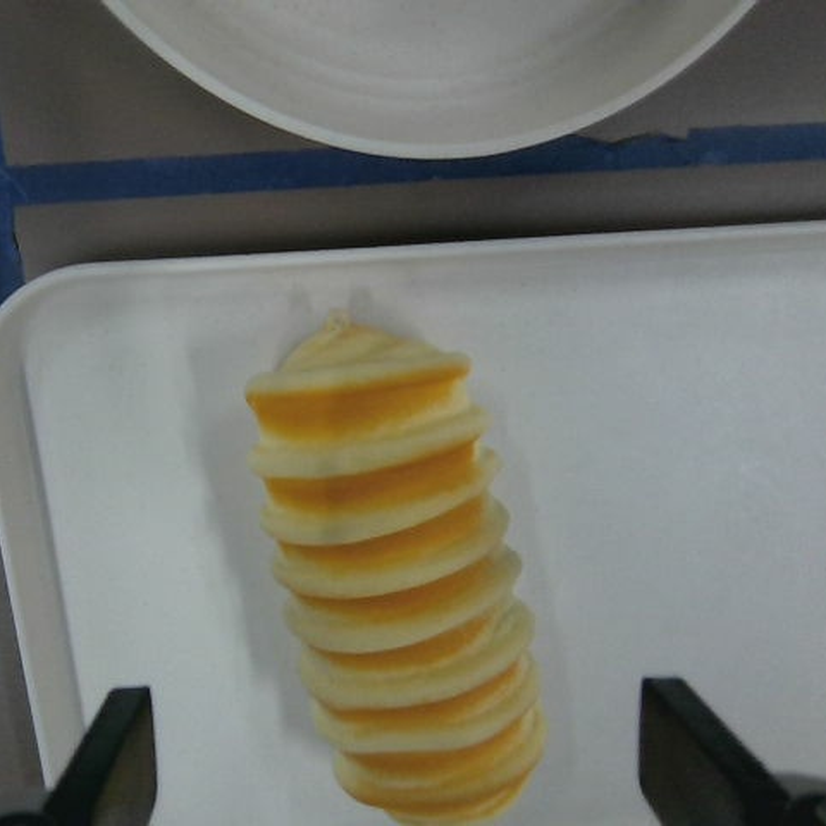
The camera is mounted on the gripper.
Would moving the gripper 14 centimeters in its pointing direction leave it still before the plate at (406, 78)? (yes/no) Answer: no
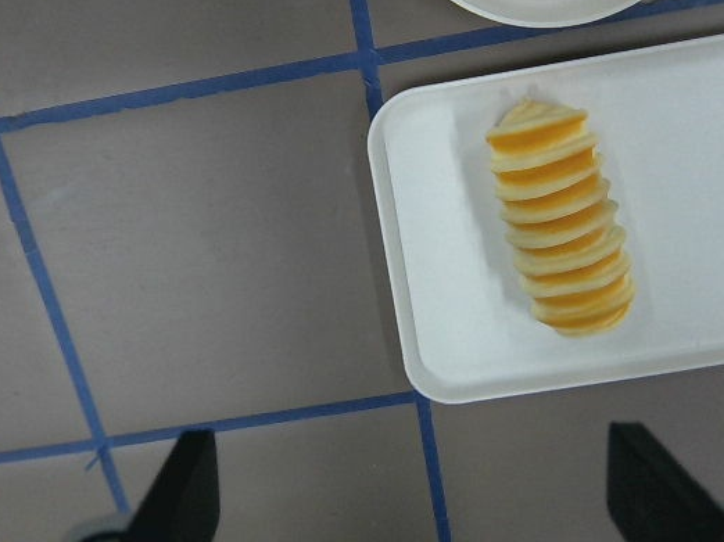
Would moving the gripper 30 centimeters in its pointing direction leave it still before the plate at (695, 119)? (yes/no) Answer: no
